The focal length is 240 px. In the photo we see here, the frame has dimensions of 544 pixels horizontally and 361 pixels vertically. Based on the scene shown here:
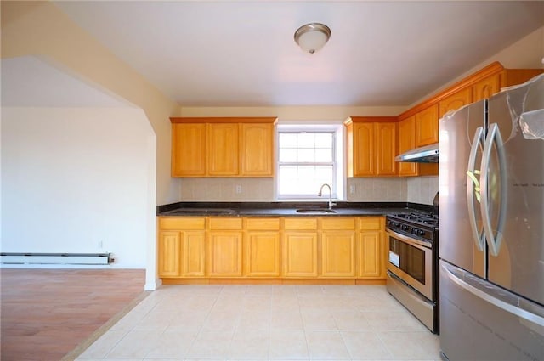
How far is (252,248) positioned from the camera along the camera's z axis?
3.06 meters

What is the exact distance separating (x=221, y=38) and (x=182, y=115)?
6.67 feet

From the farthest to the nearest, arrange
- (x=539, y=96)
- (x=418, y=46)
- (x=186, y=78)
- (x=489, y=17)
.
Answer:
(x=186, y=78)
(x=418, y=46)
(x=489, y=17)
(x=539, y=96)

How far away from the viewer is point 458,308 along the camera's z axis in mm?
1532

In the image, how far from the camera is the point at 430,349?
186cm

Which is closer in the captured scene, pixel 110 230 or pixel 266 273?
pixel 266 273

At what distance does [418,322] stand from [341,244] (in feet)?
3.51

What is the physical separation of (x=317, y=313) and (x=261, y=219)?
3.99 ft

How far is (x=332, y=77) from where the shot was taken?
269 cm

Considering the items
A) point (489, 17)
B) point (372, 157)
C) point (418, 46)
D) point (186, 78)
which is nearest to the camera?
point (489, 17)

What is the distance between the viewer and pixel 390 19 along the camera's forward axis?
1.73 meters

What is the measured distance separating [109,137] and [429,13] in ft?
13.7

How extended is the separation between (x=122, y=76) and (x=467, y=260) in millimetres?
3180

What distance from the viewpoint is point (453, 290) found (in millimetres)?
1587

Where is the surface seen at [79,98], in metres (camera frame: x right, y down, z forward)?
(-2.56, -1.10, 3.21)

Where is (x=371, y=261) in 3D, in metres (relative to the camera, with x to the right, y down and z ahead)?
(1.25, 1.01, 3.01)

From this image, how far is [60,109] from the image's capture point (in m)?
3.73

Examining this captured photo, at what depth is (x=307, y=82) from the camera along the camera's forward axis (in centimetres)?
283

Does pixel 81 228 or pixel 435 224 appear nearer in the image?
pixel 435 224

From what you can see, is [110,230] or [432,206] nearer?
[432,206]

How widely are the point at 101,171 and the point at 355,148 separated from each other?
3.84 m

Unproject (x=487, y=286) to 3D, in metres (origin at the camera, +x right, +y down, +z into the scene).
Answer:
(1.17, 0.58, 1.31)

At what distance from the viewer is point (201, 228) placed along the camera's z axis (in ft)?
10.1
